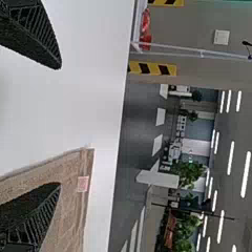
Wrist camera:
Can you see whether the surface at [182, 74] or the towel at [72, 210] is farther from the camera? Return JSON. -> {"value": "surface at [182, 74]"}
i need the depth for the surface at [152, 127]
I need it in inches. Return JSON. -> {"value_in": 249.6}
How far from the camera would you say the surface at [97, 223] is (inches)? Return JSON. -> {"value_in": 21.4}
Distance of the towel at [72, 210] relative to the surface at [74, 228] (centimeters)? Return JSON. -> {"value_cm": 4.4}
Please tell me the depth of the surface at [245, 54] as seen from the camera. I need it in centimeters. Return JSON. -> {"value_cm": 187.9}
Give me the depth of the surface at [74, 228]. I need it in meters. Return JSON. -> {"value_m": 0.421}
